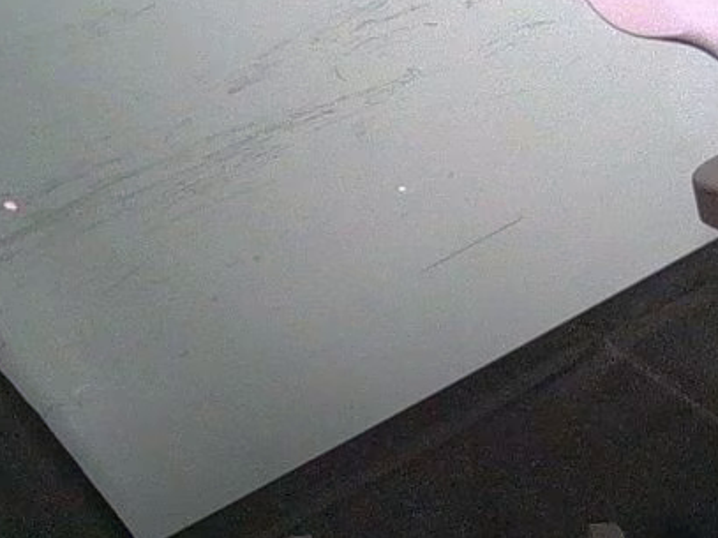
Q: distance from camera to the spot at pixel 163,71? No need to be exact.
A: 612 millimeters
Q: What depth would a depth sensor at the camera report for the spot at pixel 420,247? No need to be exact.
A: 718 millimeters
Q: Looking at this photo, what's the depth of the spot at pixel 270,200? No need to be exact.
A: 665 millimeters
Q: distance camera the spot at pixel 214,411
No need to be exact.
A: 708 millimeters
Q: The spot at pixel 25,309 — depth? No need to be exact.
A: 638 millimeters
Q: depth of the spot at pixel 286,96
No need to be exact.
A: 643 millimeters
Q: I'm checking: the spot at pixel 43,459 further than 800 millimeters from the camera? Yes or no?
A: no
